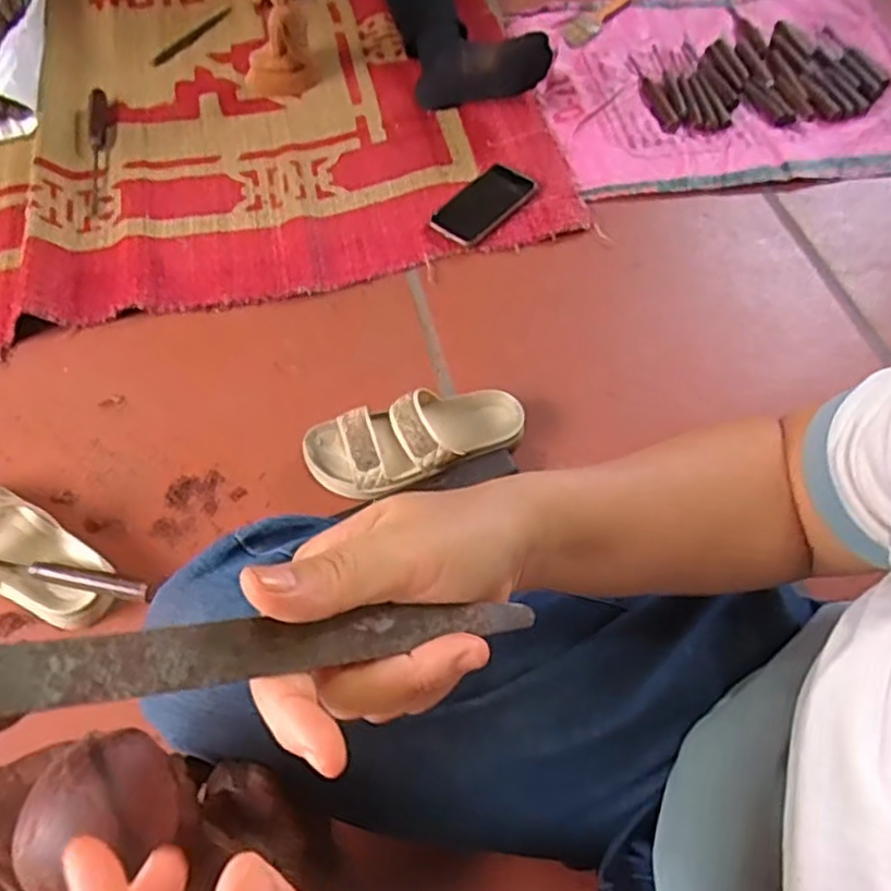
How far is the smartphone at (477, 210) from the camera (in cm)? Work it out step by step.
Edge pixels: (445, 237), (521, 173)
True span across the line of sight: about 13.7 cm
Span in the image = sqrt((521 - 445)^2 + (237 - 173)^2) = 99 px
Focal length: about 720 px
Depth = focal length * true span / span in the image = 720 * 13.7 / 99 = 99.6 cm
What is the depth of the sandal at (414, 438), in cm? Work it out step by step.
Edge pixels: (311, 473), (517, 398)
True span across the line of sight: about 22.6 cm
Span in the image = sqrt((517 - 311)^2 + (473 - 398)^2) = 219 px
Depth = focal length * true span / span in the image = 720 * 22.6 / 219 = 74.3 cm
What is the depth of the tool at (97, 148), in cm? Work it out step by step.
Edge pixels: (96, 88), (95, 214)
True span across the line of sight: about 17.9 cm
Span in the image = sqrt((96 - 95)^2 + (214 - 88)^2) = 126 px
Depth = focal length * true span / span in the image = 720 * 17.9 / 126 = 102.3 cm
